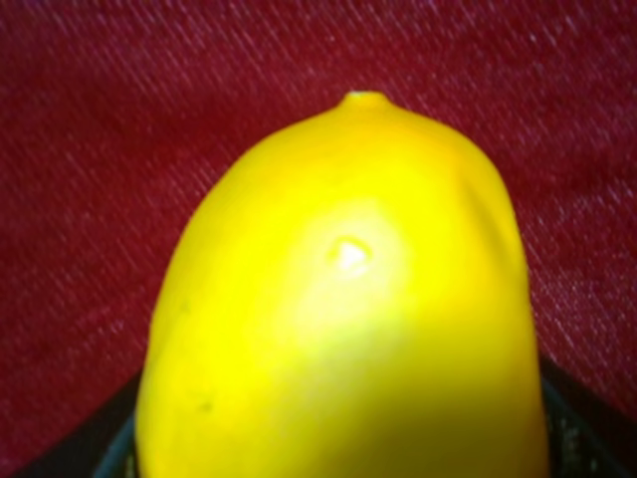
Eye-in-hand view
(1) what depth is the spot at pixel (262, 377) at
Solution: about 7.2 cm
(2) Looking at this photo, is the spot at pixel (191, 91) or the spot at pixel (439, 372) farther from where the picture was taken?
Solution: the spot at pixel (191, 91)
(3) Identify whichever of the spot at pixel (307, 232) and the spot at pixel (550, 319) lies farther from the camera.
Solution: the spot at pixel (550, 319)
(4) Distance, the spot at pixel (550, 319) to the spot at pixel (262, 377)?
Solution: about 8.0 cm
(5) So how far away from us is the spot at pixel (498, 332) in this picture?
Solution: about 7.8 cm
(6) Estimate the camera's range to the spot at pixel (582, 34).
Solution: about 12.0 cm
